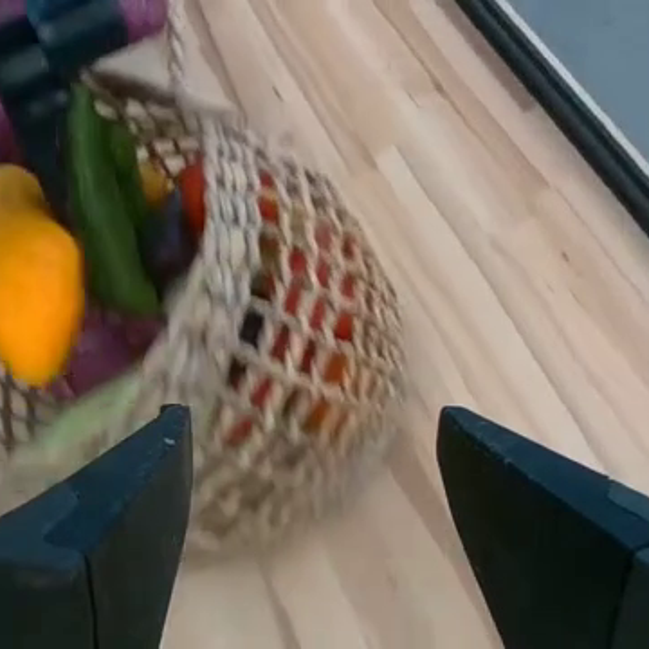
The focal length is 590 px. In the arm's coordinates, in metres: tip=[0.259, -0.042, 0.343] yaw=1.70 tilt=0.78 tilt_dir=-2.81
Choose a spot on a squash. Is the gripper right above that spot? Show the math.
Squash: pixel (24, 271)
Where the gripper would land: (375, 536)
Error right in the picture ≈ -0.150 m
Error up in the picture ≈ 0.106 m
Picture right, in the arm's axes = (cos(yaw), sin(yaw)) = (cos(1.70), sin(1.70)) = (-0.129, 0.992)
Picture up, in the arm's axes = (-sin(yaw), cos(yaw)) = (-0.992, -0.129)
Move = error right × picture right + error up × picture up = -0.150 × (-0.129, 0.992) + 0.106 × (-0.992, -0.129) = (-0.086, -0.162) m
Goal = tip + move = (0.259, -0.042) + (-0.086, -0.162) = (0.173, -0.204) m
Length of the move = √((-0.086)² + (-0.162)²) = 0.183 m
Lined up (within 0.02 m)? 0.183 ≥ 0.02, so no
